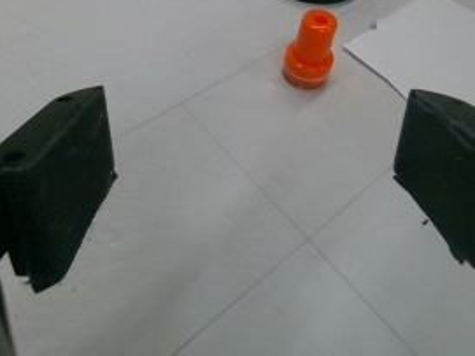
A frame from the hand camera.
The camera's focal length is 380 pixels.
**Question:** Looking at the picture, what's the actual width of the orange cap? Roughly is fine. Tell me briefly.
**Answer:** My estimate is 0.02 meters.

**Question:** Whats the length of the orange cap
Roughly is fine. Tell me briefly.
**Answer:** My estimate is 0.04 meters.

